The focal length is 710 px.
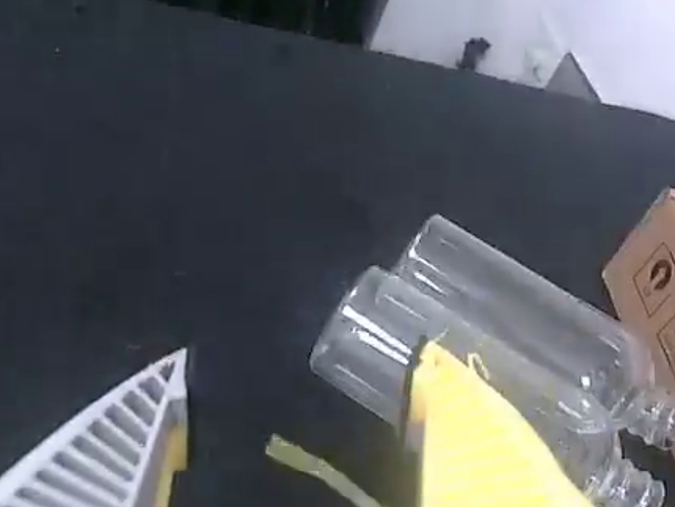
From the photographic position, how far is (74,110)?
0.318 meters

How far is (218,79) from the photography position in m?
0.370

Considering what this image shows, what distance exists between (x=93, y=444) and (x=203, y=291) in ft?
0.554

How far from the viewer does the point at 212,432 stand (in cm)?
22.6

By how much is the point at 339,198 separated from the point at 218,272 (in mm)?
80

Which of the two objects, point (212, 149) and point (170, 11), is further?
point (170, 11)

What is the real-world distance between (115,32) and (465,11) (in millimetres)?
1499

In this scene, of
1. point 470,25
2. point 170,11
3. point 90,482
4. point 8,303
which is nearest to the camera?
point 90,482

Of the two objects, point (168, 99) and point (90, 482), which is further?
point (168, 99)

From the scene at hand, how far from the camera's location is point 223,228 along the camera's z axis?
0.963 ft

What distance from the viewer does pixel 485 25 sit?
1688 millimetres

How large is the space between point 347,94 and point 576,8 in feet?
3.536

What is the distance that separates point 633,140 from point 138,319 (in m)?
0.336

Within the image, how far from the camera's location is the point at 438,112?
0.411 m

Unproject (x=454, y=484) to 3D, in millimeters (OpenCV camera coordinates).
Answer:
(16, 32, 100)

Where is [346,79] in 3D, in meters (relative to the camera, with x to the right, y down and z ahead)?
(0.005, -0.099, 0.407)

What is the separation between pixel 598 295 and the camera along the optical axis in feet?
1.110

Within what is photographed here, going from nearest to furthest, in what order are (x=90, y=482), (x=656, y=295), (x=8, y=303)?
(x=90, y=482) → (x=8, y=303) → (x=656, y=295)

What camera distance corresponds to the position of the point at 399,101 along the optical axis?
40.7 cm

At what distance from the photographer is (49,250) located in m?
0.257

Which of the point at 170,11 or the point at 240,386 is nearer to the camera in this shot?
the point at 240,386

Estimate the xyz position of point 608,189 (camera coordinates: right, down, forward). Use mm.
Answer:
(147, -35, 405)

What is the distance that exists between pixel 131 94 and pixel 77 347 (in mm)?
152
